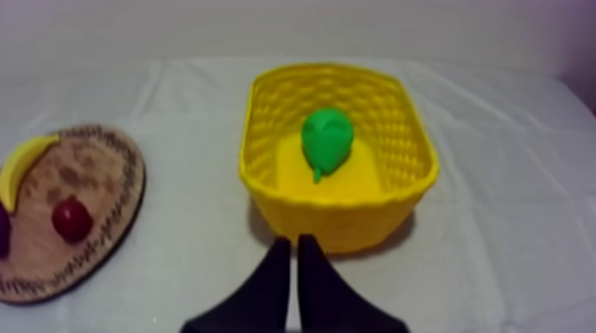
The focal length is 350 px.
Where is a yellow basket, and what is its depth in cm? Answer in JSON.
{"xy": [270, 106], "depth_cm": 40.8}
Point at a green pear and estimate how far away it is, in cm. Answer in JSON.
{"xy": [326, 139], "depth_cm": 39.7}
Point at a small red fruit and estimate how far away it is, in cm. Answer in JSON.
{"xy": [72, 219], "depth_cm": 31.1}
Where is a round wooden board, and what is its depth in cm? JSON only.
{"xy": [102, 190], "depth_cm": 38.3}
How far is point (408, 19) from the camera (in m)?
0.588
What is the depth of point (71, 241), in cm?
31.6
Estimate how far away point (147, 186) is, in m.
0.394
